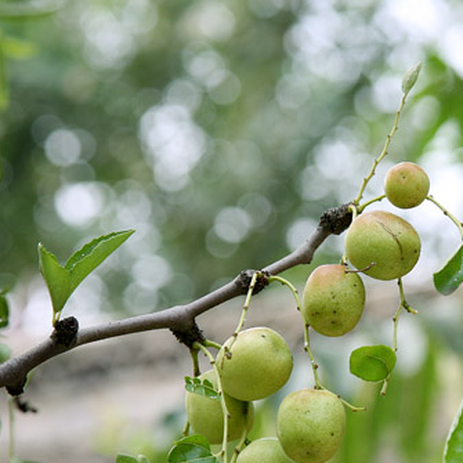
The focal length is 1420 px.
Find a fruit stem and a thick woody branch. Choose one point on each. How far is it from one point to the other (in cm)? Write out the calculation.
Fruit stem: at (384, 149), depth ~ 47.5 cm
Thick woody branch: at (112, 331), depth ~ 44.1 cm
Difference across the image ~ 10.5 cm
Depth difference = 47.5 - 44.1 = 3.4 cm
Total distance = sqrt(difference across the image**2 + depth difference**2) = sqrt(10.5**2 + 3.4**2) = 11.0 cm
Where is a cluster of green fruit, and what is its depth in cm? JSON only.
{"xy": [274, 362], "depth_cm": 45.4}
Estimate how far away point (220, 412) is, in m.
0.476
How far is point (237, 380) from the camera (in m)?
0.455
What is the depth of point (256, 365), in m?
0.452
